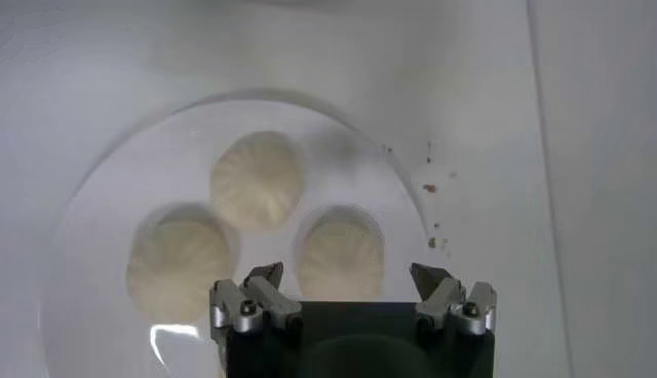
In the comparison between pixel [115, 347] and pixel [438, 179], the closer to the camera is pixel [115, 347].
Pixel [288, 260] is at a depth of 0.309 m.
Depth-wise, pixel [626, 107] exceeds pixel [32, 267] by 0.152 m.
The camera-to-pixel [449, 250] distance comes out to 0.349 m.
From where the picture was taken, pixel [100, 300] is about 0.269 m away.
